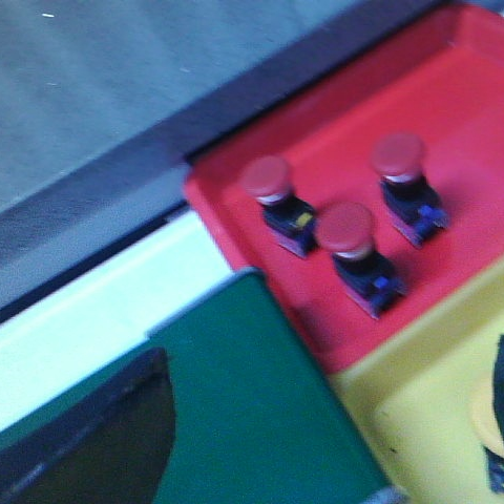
<question>Compute the depth of the yellow tray seen at x=405, y=394 in camera coordinates.
A) 0.22m
B) 0.32m</question>
<answer>B)</answer>
<question>Compute the depth of the red button seen at x=344, y=230 in camera coordinates.
A) 0.68m
B) 0.31m</question>
<answer>B)</answer>
<question>How much jaw opening does the red button seen at x=344, y=230 require?
A) 0.07m
B) 0.03m</question>
<answer>B)</answer>
<question>From the red button seen at x=344, y=230, how far is the yellow tray seen at x=405, y=394?
A) 0.18m
B) 0.11m</question>
<answer>B)</answer>
